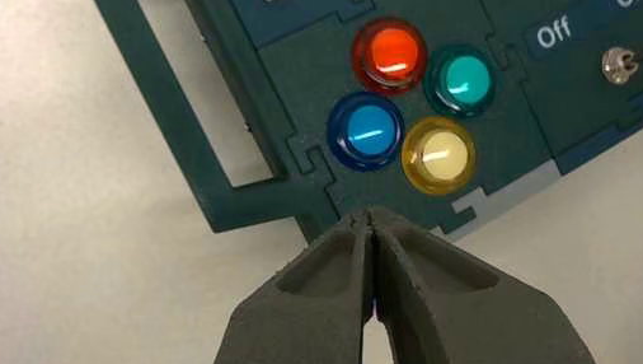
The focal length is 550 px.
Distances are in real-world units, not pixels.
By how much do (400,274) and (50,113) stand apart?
0.815ft

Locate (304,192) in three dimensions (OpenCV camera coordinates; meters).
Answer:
(-0.007, 0.004, 0.226)

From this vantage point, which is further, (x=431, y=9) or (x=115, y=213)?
(x=115, y=213)

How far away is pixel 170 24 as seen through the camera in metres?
0.286

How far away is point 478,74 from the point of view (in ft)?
0.751

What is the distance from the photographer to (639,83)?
254 mm

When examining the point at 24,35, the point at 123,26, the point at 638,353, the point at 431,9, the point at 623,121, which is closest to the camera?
the point at 123,26

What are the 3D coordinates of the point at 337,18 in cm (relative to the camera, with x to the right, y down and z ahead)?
(0.7, -6.8, 22.5)

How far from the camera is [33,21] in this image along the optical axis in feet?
0.932

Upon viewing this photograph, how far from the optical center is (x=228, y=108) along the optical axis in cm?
29.4

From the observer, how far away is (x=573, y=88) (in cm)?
24.7

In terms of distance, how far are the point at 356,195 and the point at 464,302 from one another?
5.72 inches

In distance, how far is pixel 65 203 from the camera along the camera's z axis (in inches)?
11.49

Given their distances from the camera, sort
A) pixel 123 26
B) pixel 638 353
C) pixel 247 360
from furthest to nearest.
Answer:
pixel 638 353, pixel 123 26, pixel 247 360

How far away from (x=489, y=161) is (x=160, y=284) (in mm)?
183

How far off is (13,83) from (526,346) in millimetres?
290

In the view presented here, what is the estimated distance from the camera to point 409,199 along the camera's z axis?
235mm

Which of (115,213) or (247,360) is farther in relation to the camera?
(115,213)

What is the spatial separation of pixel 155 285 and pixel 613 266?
28.3 centimetres

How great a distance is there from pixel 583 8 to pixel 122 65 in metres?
0.234

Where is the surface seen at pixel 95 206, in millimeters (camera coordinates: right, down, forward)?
(-119, 13, 295)

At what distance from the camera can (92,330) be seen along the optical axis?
0.297 metres

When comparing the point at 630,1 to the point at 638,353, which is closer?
the point at 630,1
